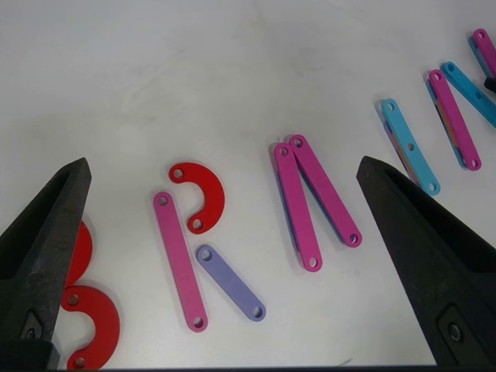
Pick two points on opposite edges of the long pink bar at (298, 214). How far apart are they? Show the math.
Physical span ~ 13.0 cm
Endpoints: (280, 143), (313, 271)
Span in pixels = sqrt((313 - 280)**2 + (271 - 143)**2) = 132 px
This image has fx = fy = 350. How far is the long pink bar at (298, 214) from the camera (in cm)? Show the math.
Distance = focal length * physical span / span in pixels = 350 * 13.0 / 132 = 34.5 cm
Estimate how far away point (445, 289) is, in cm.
8.0
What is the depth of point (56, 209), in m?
0.094
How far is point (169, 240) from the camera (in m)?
0.311
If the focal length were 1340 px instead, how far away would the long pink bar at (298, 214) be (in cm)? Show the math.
Distance = focal length * physical span / span in pixels = 1340 * 13.0 / 132 = 132.0 cm
